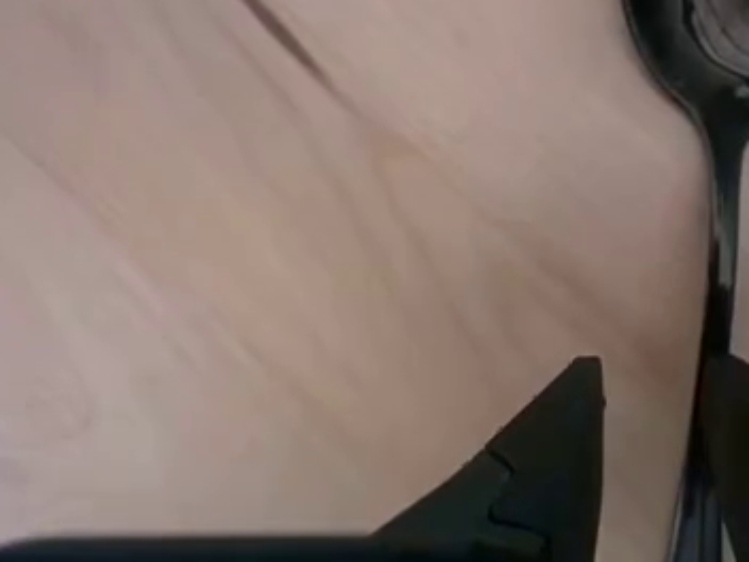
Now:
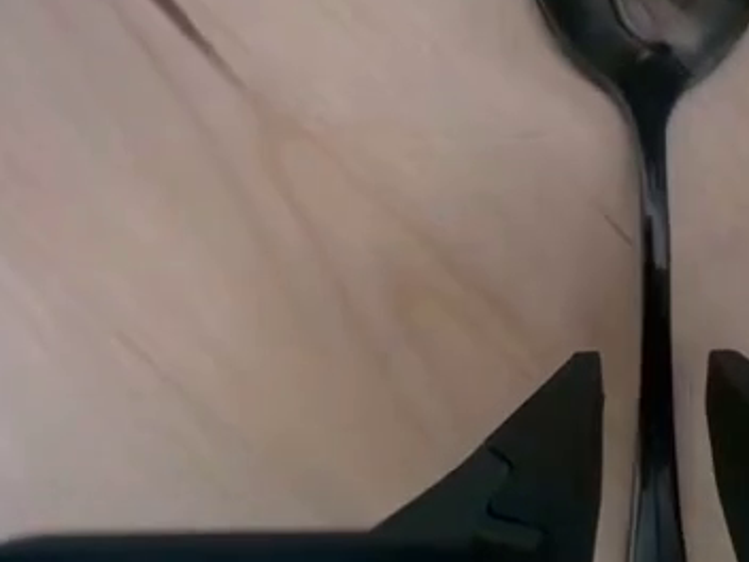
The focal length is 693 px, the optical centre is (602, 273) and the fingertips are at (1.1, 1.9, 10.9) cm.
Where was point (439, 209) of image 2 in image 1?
[538, 221]
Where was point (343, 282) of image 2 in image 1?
[447, 288]
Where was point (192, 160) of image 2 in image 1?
[296, 174]
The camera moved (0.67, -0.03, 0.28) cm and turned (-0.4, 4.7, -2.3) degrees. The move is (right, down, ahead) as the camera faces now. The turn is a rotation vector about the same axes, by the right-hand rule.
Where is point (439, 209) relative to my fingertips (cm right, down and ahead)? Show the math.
Match in image 1: (538, 221)
Lens distortion: small
With the camera's turn undone = (538, 221) rotated by (0.4, -4.7, 2.3) degrees = (482, 212)
Disparity in x = 482 - 439 = 43 px
Pixels from centre = 482 - 602 = -120 px
Depth = (focal length * move right - pixels from centre * move ahead) / disparity = (693 * 0.67 - (-120) * 0.28) / 43 = (464.31 - (-33.6)) / 43 = 497.91 / 43 = 11.6 cm
Right of the camera = (x - centre x) * depth / focal length = (439 - 602) * 11.6 / 693 = -2.7 cm
Down from the camera = (y - centre y) * depth / focal length = (209 - 273) * 11.6 / 693 = -1.1 cm
From the fingertips = (right, down, depth) - fingertips = (-2.7, -1.1, 11.6) - (1.1, 1.9, 10.9) = (-3.8, -3.0, 0.7) cm
Would the fingertips close on that exact spot? no
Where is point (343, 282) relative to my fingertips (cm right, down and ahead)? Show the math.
Match in image 1: (447, 288)
Lens distortion: small
With the camera's turn undone = (447, 288) rotated by (0.4, -4.7, 2.3) degrees = (386, 276)
Disparity in x = 386 - 343 = 43 px
Pixels from centre = 386 - 602 = -216 px
Depth = (focal length * move right - pixels from centre * move ahead) / disparity = (693 * 0.67 - (-216) * 0.28) / 43 = (464.31 - (-60.48)) / 43 = 524.79 / 43 = 12.2 cm
Right of the camera = (x - centre x) * depth / focal length = (343 - 602) * 12.2 / 693 = -4.6 cm
Down from the camera = (y - centre y) * depth / focal length = (282 - 273) * 12.2 / 693 = 0.2 cm
From the fingertips = (right, down, depth) - fingertips = (-4.6, 0.2, 12.2) - (1.1, 1.9, 10.9) = (-5.7, -1.7, 1.3) cm
Would the fingertips close on that exact spot? no
